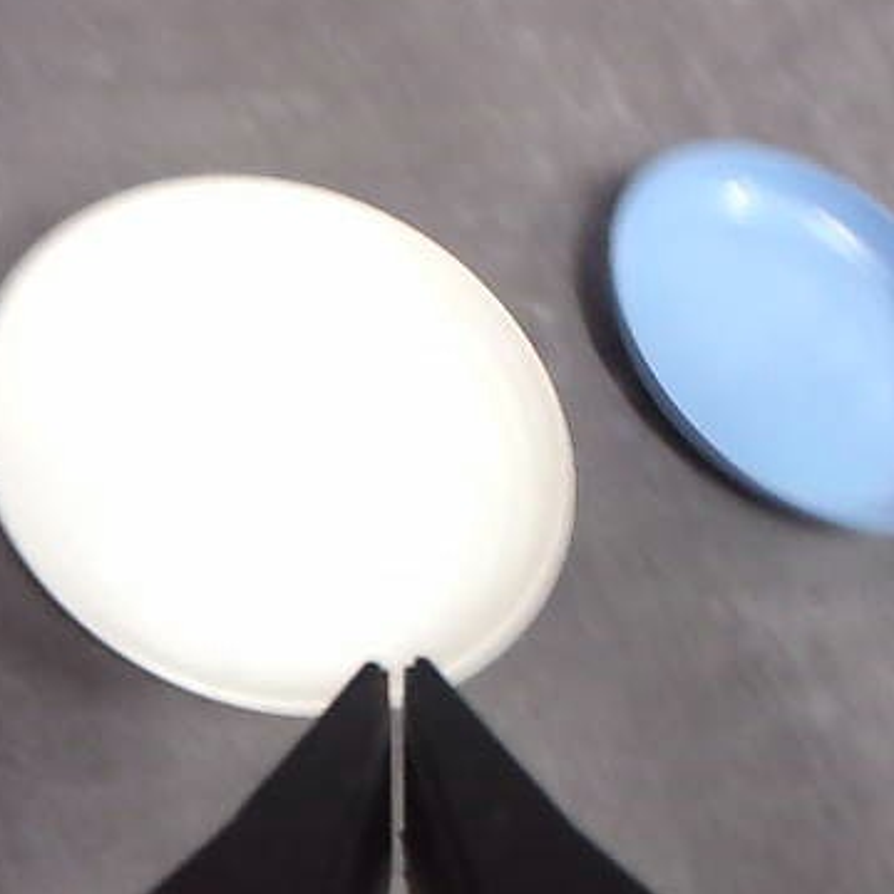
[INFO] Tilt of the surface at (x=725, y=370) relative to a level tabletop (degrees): 2°
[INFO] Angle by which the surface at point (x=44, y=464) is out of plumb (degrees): 57°
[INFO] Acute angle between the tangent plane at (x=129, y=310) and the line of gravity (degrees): 63°
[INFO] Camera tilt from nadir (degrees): 37°
